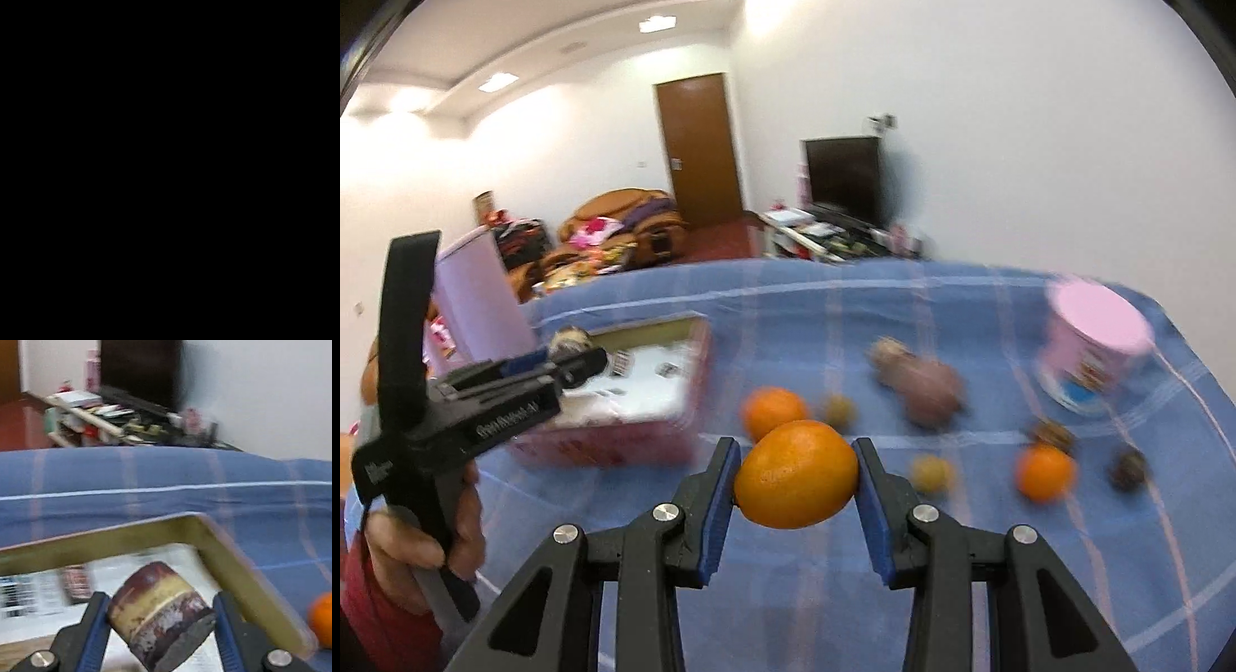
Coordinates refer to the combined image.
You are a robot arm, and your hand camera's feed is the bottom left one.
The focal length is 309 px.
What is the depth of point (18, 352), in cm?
334.0
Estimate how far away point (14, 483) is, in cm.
27.4
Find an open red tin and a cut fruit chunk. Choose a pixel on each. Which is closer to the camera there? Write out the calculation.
Open red tin: pixel (238, 564), depth ≈ 21.5 cm
Cut fruit chunk: pixel (163, 617), depth ≈ 9.7 cm
Compare the depths: 9.7 < 21.5
Answer: cut fruit chunk
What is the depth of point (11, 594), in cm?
21.5
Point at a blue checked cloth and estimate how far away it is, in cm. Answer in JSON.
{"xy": [221, 480], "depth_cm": 30.4}
